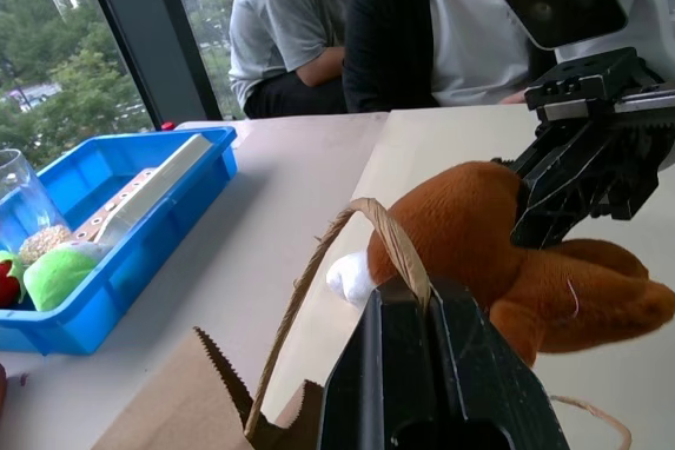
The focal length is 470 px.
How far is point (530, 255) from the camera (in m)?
0.159
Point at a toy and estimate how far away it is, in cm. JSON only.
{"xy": [580, 293], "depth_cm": 15.2}
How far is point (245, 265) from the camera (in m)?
0.468
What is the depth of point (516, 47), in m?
0.877
